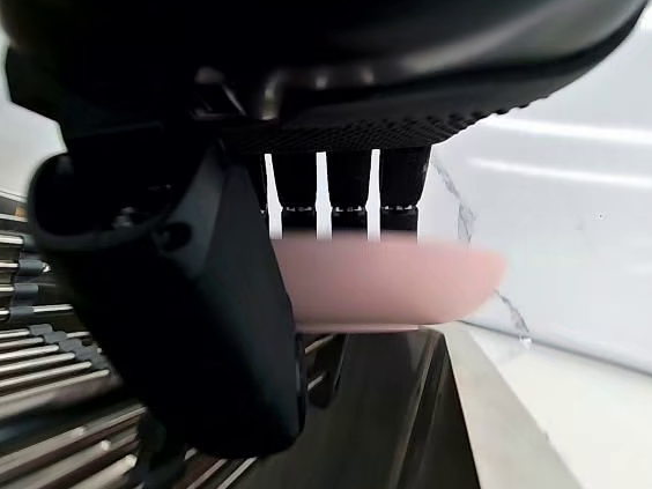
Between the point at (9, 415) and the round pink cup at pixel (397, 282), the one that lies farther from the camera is the point at (9, 415).
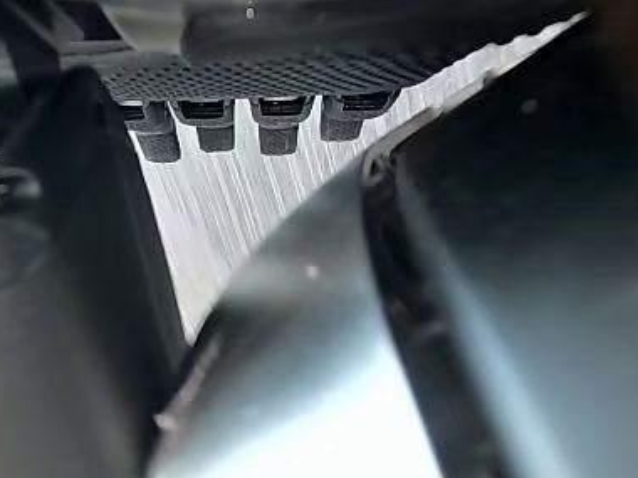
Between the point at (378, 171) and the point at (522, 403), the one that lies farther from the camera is the point at (378, 171).
